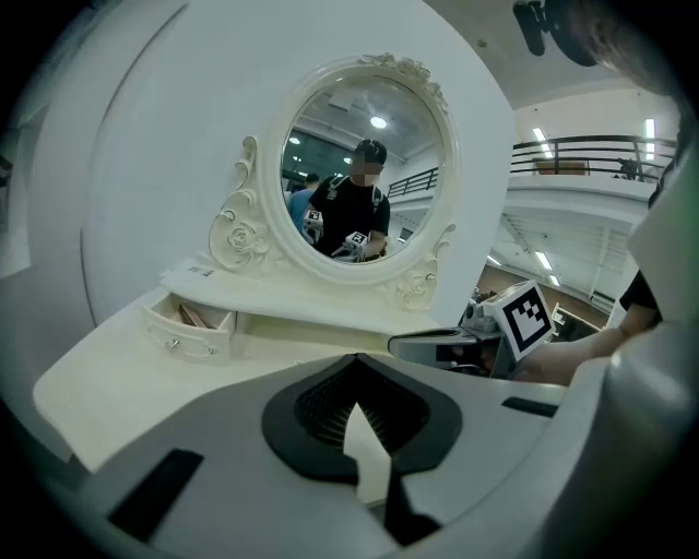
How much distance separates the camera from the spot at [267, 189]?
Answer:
31.4 centimeters
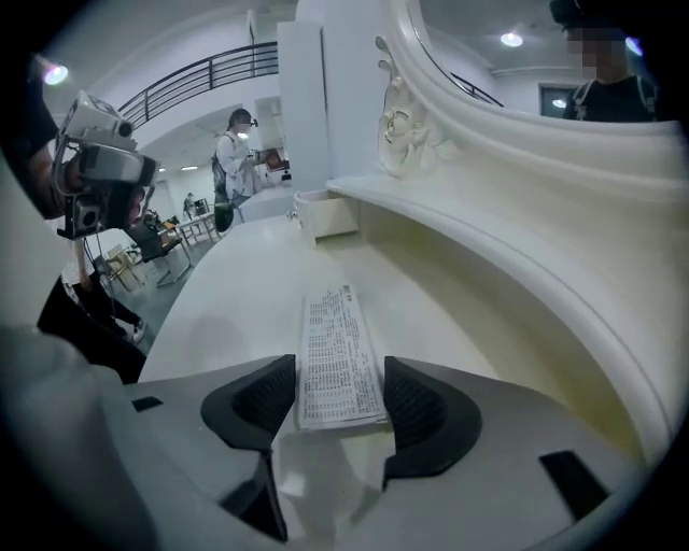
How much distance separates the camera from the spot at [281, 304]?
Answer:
16.9 centimeters
